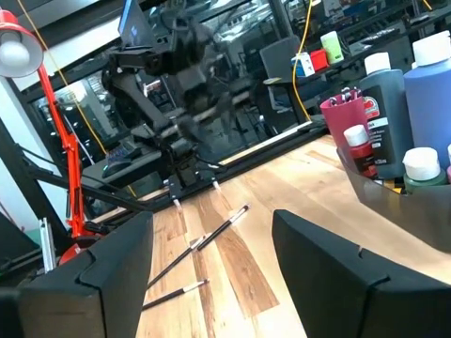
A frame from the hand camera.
fingertip-to-blue bottle near (439, 81) lateral offset (m; positive means right): 0.219
forward distance from the jaw tips along the tool axis to the blue bottle near (439, 81) (m): 0.196
vertical error from the gripper axis to the blue bottle near (439, 81), wrist view (m; positive means up): 0.033
